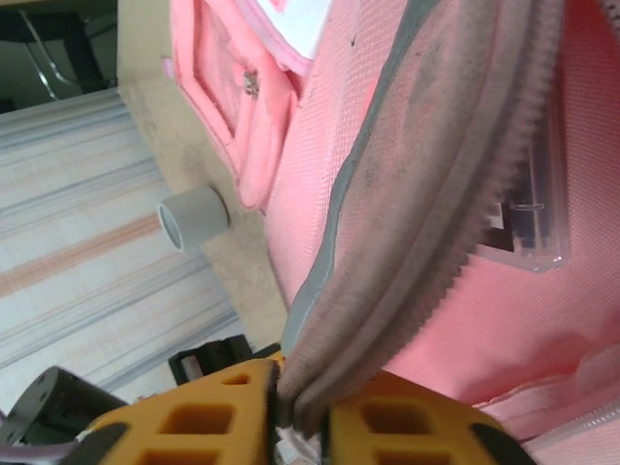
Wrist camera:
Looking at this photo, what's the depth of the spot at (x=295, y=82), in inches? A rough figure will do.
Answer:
9 in
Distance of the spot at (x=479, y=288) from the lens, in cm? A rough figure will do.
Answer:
17 cm
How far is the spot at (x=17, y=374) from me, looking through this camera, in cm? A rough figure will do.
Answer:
63 cm
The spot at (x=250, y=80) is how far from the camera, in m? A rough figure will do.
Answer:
0.25 m
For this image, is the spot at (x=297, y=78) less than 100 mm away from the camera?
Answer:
no
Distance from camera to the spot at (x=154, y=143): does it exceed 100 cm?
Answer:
no
